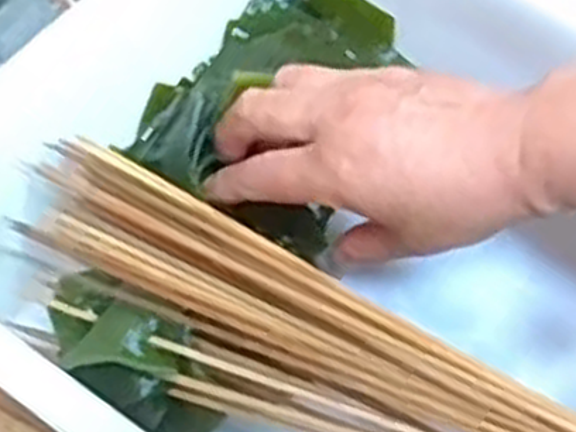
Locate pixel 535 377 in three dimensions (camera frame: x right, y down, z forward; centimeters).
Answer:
(11.3, 7.4, 48.0)

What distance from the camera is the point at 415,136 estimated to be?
418 millimetres

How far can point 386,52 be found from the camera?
54.6cm

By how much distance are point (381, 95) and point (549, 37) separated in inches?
3.43

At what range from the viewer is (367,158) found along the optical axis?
0.420 meters

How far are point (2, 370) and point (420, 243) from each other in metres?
0.164

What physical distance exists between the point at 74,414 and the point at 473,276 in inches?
8.25

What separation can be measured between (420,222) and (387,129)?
0.039 m

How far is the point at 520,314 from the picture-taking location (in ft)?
1.634

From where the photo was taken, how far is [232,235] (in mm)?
439

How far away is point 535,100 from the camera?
1.296 ft

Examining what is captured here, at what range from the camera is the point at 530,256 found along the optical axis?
512mm

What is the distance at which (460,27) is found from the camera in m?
0.511

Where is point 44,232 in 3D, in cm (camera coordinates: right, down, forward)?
(-10.1, 0.7, 47.1)

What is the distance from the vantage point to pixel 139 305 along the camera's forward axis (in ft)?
1.438

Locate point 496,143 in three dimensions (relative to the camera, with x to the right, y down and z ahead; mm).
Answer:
(79, -28, 406)
